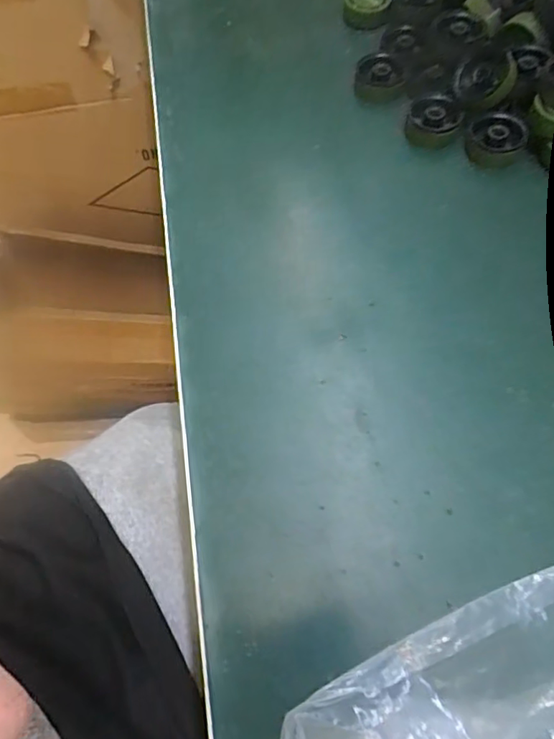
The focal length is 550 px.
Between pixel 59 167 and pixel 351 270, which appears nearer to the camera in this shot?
pixel 351 270

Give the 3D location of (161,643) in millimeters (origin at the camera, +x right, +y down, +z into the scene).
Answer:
(-73, 172, 341)

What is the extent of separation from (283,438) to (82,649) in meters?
0.232

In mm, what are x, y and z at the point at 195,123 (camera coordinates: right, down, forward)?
(-41, -125, 277)

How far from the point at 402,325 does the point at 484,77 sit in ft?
0.426

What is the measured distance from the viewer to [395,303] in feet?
0.732

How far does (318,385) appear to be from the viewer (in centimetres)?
20.5

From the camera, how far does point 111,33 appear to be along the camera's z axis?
68.9cm

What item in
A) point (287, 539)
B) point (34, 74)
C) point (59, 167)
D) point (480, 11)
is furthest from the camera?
point (59, 167)

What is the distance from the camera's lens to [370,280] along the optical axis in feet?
0.748

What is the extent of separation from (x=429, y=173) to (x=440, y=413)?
0.395 ft

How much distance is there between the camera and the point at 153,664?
1.102ft

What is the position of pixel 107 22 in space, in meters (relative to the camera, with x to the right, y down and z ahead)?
(-0.211, -0.432, 0.678)

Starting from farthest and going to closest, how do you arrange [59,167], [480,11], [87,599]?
[59,167] → [87,599] → [480,11]

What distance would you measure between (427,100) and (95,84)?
63.3 centimetres

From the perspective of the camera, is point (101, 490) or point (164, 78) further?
point (101, 490)

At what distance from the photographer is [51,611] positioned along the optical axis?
1.100ft

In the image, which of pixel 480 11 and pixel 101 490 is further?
pixel 101 490

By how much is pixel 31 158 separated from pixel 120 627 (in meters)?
0.733

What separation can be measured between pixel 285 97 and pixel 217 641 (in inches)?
10.05

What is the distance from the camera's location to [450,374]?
0.207 meters

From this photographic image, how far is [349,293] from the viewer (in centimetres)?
22.5

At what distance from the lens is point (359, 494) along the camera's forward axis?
185 mm
